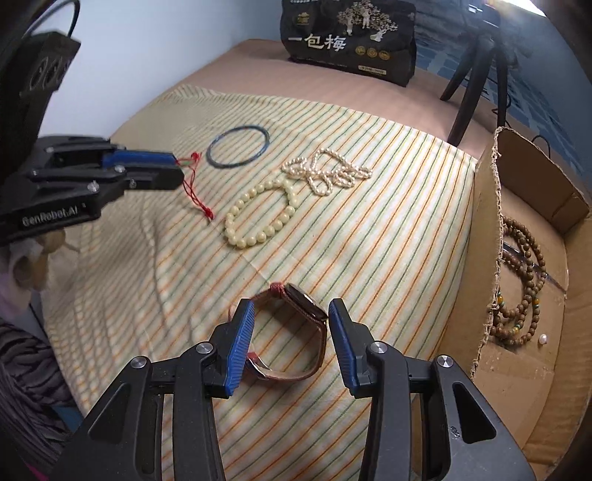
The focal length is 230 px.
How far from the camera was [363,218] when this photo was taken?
0.162 metres

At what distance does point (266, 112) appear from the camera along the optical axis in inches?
9.49

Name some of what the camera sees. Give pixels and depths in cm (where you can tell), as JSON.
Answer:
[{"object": "brown leather watch", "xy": [296, 333], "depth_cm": 13.4}, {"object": "red cord", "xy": [209, 213]}, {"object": "loose pearl", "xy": [542, 339]}, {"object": "cardboard box", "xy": [537, 259]}]

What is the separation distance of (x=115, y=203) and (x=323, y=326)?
0.900 feet

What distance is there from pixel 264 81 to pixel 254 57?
169 millimetres

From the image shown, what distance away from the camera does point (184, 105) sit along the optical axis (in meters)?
0.293

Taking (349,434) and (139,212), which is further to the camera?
(139,212)

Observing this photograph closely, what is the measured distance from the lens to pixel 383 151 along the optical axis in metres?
0.190

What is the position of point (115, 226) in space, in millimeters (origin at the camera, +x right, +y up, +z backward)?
(-200, 22, -202)

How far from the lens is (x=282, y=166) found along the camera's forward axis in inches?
7.80

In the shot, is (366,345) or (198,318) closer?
(366,345)

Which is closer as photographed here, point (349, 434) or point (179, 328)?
point (349, 434)

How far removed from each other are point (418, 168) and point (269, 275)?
0.162 m

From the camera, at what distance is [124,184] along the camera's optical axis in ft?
0.335

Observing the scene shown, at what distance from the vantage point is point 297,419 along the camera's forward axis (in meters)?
0.110

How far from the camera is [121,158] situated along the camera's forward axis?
0.386 ft

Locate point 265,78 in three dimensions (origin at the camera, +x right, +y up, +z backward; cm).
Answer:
(-4.3, 27.5, -30.0)

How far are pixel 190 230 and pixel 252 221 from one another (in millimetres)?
56
